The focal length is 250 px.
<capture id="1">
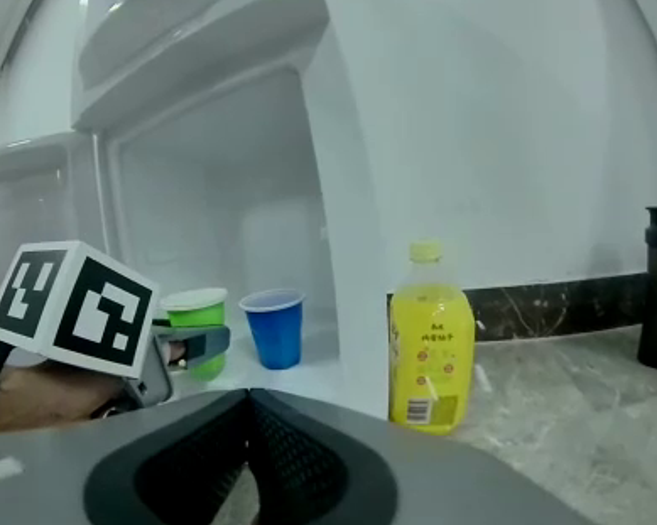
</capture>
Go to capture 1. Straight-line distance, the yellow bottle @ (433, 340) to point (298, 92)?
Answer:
As the crow flies, the yellow bottle @ (433, 340) to point (298, 92) is 9.4 inches.
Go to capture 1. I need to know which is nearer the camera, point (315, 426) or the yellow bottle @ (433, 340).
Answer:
Checking point (315, 426) against the yellow bottle @ (433, 340), the one with less depth is point (315, 426).
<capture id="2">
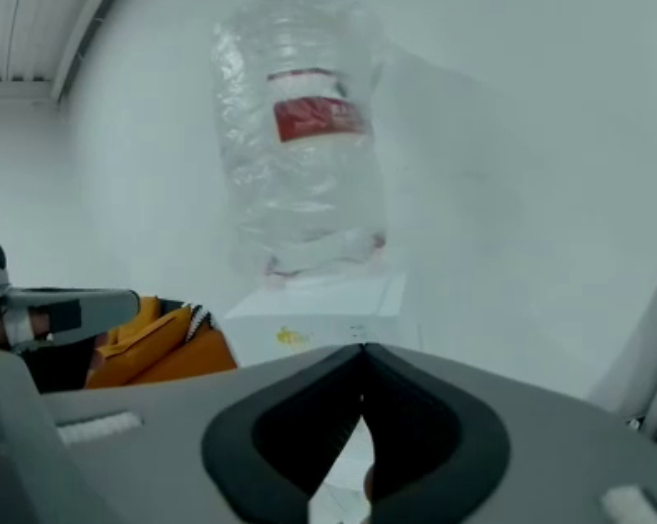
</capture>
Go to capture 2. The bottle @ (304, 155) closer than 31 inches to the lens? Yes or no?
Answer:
Yes
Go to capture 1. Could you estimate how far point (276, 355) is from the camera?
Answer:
The estimated depth of point (276, 355) from the camera is 9.8 inches.
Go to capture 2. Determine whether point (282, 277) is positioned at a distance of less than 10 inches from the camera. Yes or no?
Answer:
No
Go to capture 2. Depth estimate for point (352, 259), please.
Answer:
The estimated depth of point (352, 259) from the camera is 15.9 inches.
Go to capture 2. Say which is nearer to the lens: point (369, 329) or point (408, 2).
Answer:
Of point (369, 329) and point (408, 2), the shallower in depth is point (369, 329).
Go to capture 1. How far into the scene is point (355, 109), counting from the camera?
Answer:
The camera is separated from point (355, 109) by 6.7 inches.
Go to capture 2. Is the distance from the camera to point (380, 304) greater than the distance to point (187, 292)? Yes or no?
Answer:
No
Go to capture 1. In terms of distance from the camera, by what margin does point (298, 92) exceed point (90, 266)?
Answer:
From the camera, point (298, 92) is more distant than point (90, 266) by 4.1 inches.
